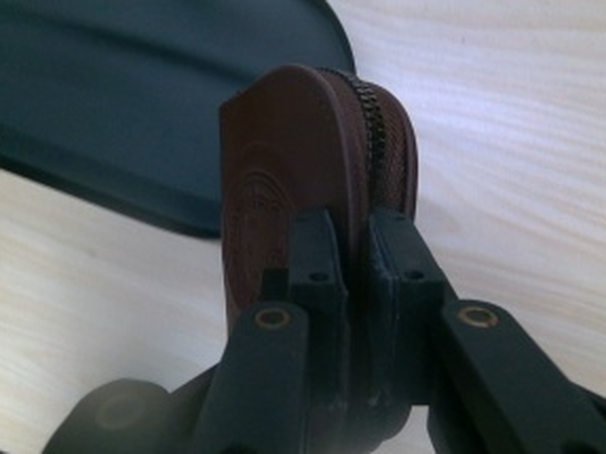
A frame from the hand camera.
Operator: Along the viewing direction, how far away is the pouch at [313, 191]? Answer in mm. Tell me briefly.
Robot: Maybe 120 millimeters.
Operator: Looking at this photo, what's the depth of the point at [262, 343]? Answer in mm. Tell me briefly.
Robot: 66 millimeters or so.
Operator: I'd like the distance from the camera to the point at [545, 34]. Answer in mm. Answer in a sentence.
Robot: I'd say 240 millimeters.
